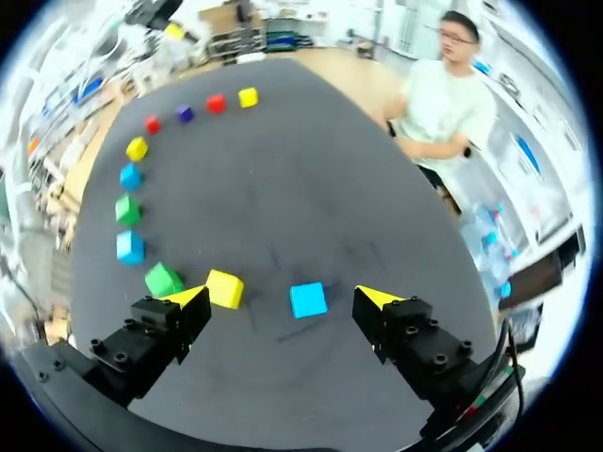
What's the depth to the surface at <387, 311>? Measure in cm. 6.8
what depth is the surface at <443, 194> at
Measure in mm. 1139
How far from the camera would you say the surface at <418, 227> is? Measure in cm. 24.6
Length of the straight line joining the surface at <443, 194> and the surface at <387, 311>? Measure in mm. 1551
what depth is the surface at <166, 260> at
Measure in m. 0.214
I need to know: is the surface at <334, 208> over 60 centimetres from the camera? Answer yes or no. No.
